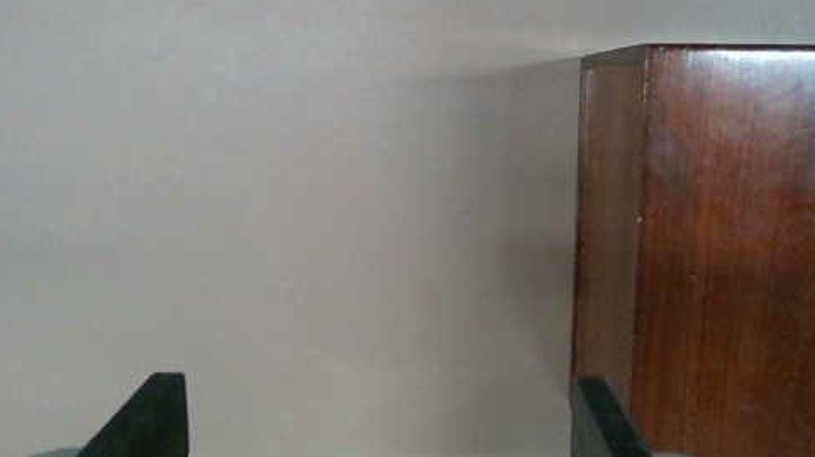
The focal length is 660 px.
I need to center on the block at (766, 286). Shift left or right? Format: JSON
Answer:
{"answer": "right"}
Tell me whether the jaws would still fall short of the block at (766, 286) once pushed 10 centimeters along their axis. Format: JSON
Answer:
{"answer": true}
